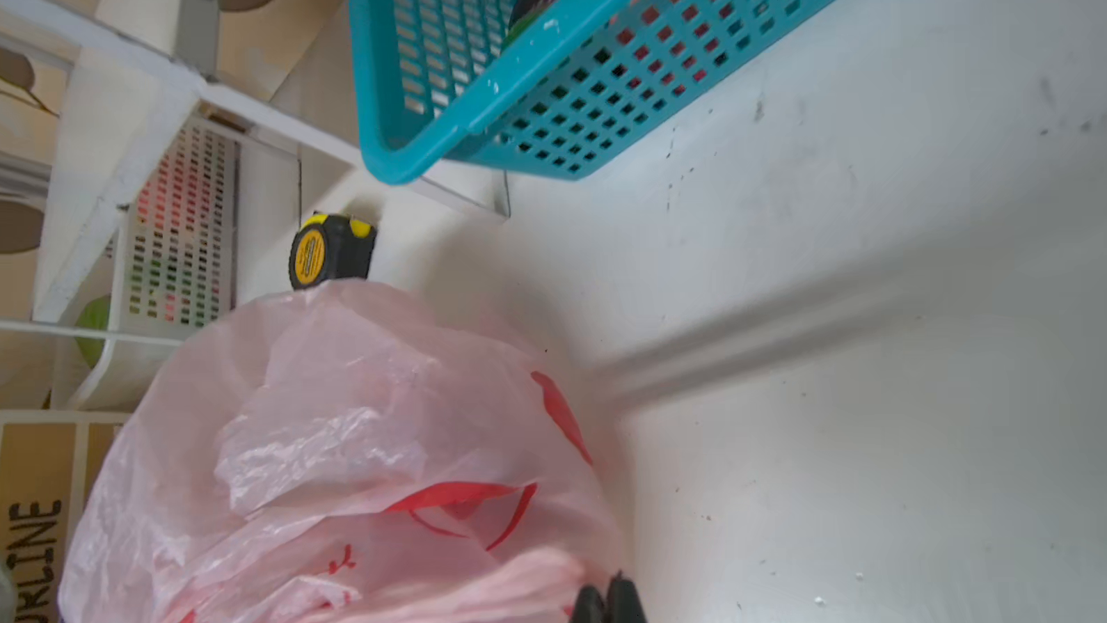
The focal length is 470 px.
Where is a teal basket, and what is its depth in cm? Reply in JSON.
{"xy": [682, 3], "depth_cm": 16.0}
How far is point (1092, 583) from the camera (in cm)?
13.8
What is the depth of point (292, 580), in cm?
14.7
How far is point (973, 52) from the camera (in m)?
0.170
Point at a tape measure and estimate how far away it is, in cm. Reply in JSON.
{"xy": [334, 241], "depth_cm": 36.7}
